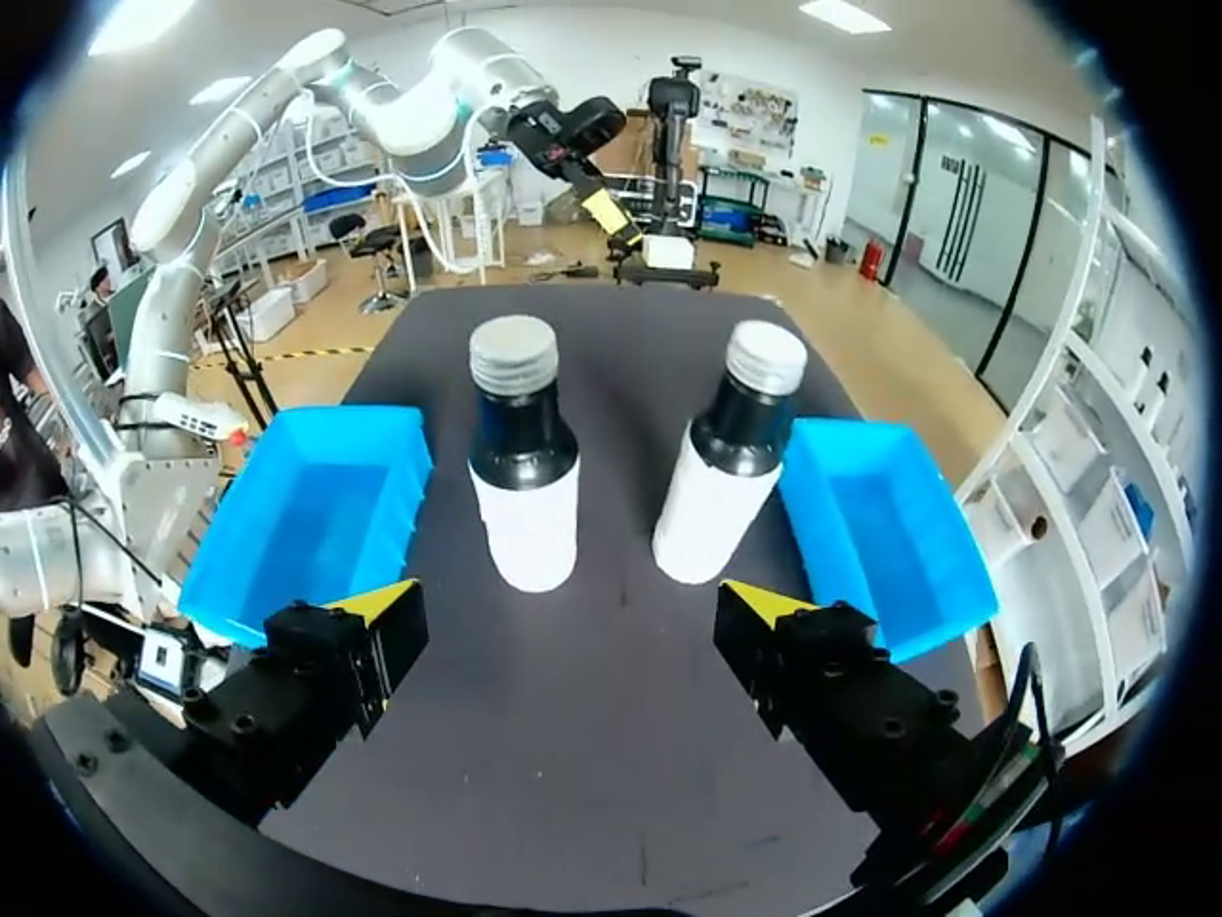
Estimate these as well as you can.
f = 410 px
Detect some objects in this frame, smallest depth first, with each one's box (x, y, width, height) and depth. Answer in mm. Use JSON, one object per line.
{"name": "black and white bottle", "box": [470, 315, 110, 277], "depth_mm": 197}
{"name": "black and white bottle", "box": [653, 321, 155, 264], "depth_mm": 212}
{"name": "blue plastic bin", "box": [179, 407, 253, 241], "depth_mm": 319}
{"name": "blue plastic bin", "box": [779, 418, 220, 245], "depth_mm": 327}
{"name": "white storage bin", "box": [237, 287, 59, 55], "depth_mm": 1973}
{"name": "black office chair", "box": [328, 214, 79, 99], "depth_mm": 2007}
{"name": "white storage bin", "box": [290, 258, 38, 46], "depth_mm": 2400}
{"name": "white storage bin", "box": [340, 138, 34, 26], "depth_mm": 2629}
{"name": "cardboard box", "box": [594, 109, 105, 71], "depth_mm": 3029}
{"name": "red fire extinguisher", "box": [859, 239, 25, 42], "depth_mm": 3036}
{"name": "white storage bin", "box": [517, 203, 27, 24], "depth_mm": 3456}

